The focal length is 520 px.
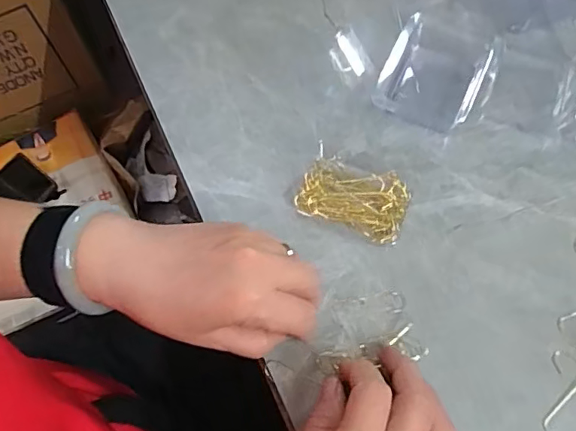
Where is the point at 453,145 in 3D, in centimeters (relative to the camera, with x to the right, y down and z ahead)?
(12.2, -5.2, 39.4)

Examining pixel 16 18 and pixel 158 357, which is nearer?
pixel 158 357

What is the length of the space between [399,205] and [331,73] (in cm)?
12.7

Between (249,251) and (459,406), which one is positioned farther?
(459,406)

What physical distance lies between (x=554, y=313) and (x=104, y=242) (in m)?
0.283

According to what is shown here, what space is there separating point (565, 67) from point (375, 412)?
30.9 cm

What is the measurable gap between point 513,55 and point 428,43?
0.218 feet

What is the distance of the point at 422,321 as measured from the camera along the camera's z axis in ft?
1.120

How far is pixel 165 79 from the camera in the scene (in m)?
0.426

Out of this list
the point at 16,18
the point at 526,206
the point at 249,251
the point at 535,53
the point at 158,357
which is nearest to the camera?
the point at 249,251

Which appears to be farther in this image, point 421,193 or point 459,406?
point 421,193

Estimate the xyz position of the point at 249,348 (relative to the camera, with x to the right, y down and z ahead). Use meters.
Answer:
(-0.023, 0.079, 0.309)

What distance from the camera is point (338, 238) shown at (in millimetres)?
365

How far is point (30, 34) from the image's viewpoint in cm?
63.0

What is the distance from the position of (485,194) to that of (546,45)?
5.71 inches

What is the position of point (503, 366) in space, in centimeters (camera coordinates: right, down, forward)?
(13.4, 9.5, 33.2)

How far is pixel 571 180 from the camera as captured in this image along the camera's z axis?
379 millimetres

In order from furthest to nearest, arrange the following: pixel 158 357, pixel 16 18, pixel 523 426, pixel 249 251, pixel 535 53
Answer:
pixel 16 18
pixel 158 357
pixel 535 53
pixel 523 426
pixel 249 251

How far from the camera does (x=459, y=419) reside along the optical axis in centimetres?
32.0

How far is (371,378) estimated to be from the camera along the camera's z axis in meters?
0.287

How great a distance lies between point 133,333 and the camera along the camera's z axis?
47.4cm

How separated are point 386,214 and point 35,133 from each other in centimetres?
57.6

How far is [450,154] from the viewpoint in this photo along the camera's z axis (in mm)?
391
